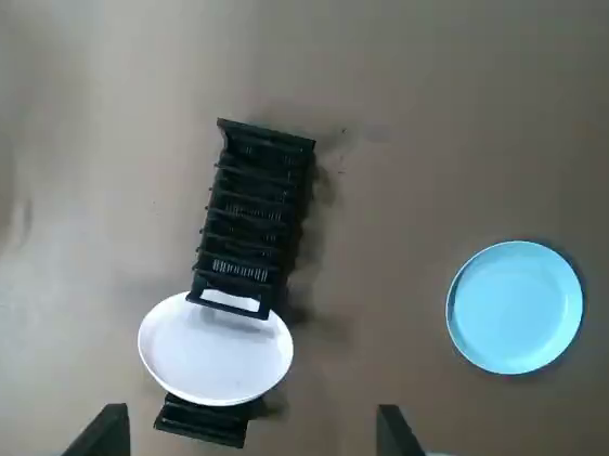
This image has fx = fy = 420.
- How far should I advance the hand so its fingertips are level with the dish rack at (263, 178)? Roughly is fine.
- 0.40m
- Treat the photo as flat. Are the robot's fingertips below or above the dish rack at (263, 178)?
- below
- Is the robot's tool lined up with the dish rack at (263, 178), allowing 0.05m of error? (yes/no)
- no
